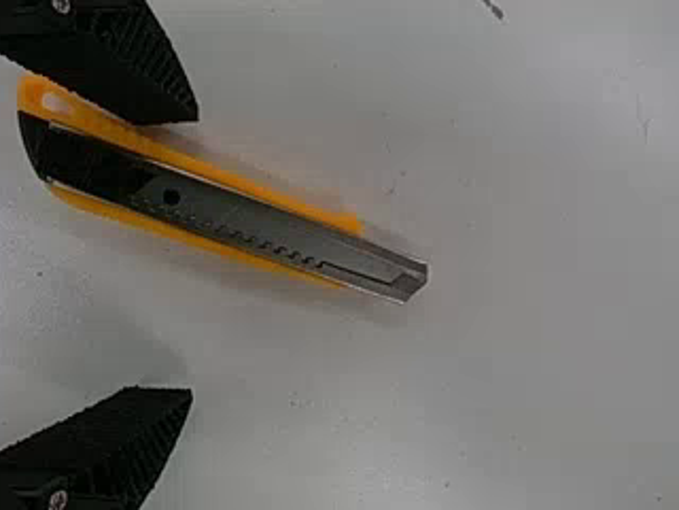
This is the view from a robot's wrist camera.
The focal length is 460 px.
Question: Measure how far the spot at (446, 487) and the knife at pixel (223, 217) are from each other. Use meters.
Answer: 0.153

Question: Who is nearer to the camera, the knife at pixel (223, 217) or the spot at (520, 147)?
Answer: knife at pixel (223, 217)

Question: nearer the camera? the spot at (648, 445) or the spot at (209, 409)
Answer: spot at (209, 409)

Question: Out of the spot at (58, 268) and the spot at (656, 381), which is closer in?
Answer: spot at (58, 268)

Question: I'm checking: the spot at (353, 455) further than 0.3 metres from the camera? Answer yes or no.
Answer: No.

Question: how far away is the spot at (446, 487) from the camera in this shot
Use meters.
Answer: 0.205

